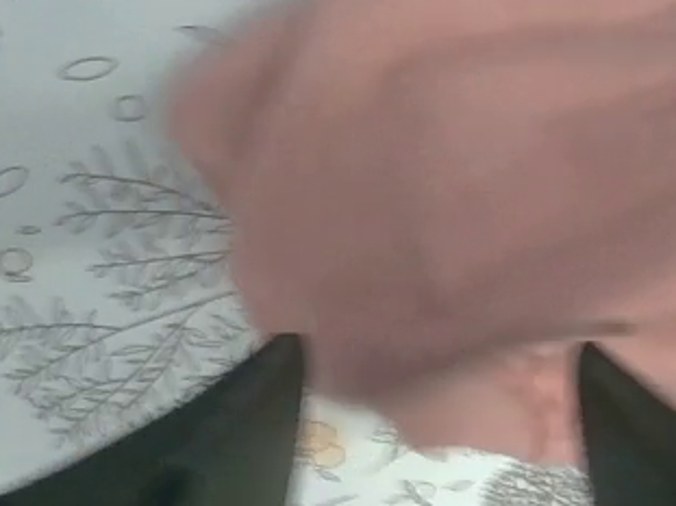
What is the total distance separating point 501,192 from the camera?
189mm

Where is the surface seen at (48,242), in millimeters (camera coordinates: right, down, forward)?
(-64, -2, 200)

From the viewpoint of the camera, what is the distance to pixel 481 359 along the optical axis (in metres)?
0.195

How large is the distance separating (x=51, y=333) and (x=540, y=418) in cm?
11.9

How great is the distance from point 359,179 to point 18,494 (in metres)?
0.117

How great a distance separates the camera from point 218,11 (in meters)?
0.181

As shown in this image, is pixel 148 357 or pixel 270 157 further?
pixel 148 357

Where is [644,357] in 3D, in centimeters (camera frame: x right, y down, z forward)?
(7.6, 2.6, 20.4)

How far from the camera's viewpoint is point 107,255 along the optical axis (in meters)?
0.203

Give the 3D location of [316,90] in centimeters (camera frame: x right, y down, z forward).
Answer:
(-0.4, -3.4, 18.0)

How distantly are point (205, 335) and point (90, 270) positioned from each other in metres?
0.031

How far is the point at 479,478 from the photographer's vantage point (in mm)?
241

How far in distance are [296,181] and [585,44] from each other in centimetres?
7.0

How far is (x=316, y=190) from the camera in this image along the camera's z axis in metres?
0.191

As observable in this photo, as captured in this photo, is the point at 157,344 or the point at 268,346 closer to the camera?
the point at 268,346

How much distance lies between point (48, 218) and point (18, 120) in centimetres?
2.3

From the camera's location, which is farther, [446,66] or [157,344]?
[157,344]

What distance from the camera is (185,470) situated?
90 millimetres

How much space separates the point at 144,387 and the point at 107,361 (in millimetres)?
11

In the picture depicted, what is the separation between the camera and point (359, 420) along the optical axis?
0.749ft

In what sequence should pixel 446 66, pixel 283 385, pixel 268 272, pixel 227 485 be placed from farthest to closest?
pixel 268 272, pixel 446 66, pixel 283 385, pixel 227 485

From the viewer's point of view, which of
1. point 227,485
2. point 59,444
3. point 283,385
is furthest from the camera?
point 59,444

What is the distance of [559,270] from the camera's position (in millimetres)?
189
